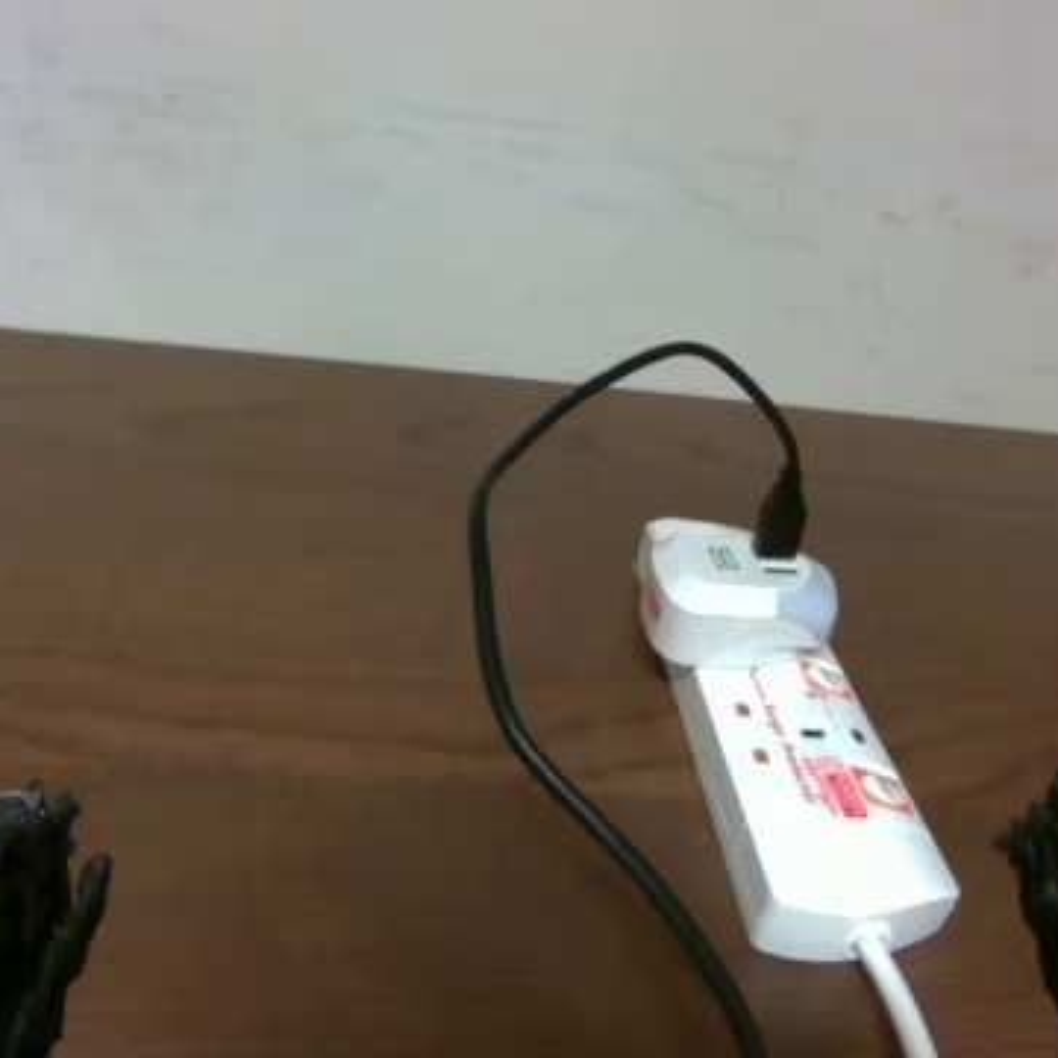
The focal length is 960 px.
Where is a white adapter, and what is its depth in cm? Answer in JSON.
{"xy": [841, 877], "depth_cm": 27.1}
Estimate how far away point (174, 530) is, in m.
0.42
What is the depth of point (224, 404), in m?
0.53
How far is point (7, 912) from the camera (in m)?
0.08
